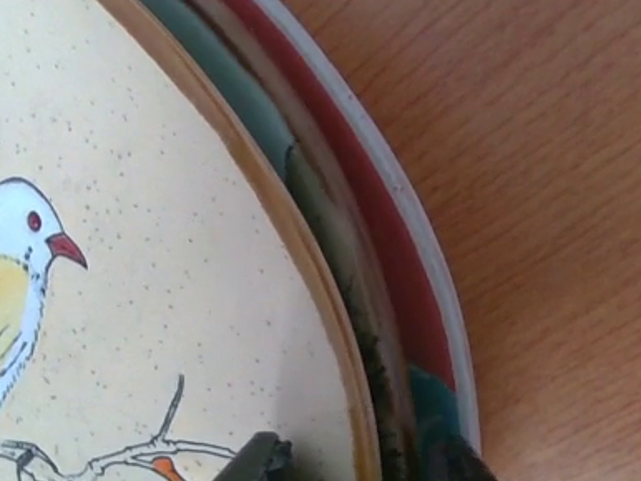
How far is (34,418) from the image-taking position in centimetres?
13.2

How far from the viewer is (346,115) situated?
102 millimetres

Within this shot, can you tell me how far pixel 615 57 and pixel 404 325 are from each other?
5.7cm

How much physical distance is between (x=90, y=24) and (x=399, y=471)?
0.080m

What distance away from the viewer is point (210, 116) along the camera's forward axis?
91mm

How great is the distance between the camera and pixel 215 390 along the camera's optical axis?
108mm

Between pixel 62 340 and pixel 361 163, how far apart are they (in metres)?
0.068

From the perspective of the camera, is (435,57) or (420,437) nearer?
(420,437)

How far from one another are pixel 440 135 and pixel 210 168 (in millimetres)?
46

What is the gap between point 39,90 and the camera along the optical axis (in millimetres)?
114

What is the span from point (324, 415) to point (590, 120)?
2.58 inches

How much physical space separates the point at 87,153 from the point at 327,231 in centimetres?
4.7

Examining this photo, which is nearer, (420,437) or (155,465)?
(420,437)

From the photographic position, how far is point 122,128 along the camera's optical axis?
0.105 meters

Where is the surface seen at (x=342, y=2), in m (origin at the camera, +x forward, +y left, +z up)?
(0.126, -0.004, 0.046)

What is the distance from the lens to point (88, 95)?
4.20 inches

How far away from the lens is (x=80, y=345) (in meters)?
0.123

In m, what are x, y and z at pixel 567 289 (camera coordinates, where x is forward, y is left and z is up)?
(0.112, -0.043, -0.009)

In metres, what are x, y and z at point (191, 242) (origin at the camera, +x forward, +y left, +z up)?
(0.104, 0.020, 0.000)

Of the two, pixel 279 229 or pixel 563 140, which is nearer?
pixel 279 229

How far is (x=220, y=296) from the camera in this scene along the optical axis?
0.103m
